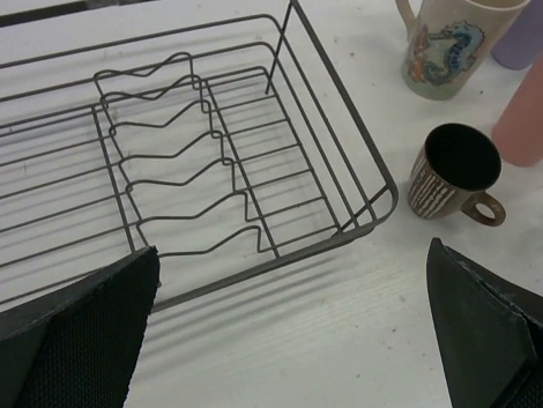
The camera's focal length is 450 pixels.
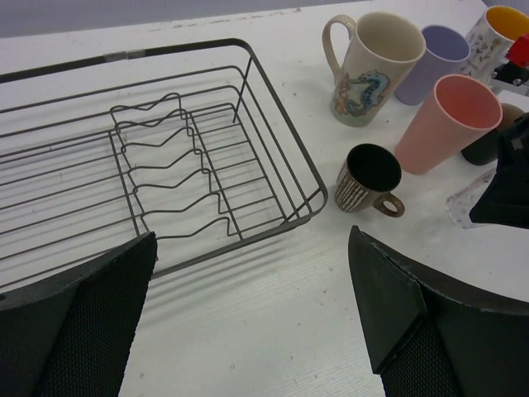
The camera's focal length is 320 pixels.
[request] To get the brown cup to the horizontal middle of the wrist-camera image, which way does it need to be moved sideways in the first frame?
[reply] Left.
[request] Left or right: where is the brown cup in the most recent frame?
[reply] Right.
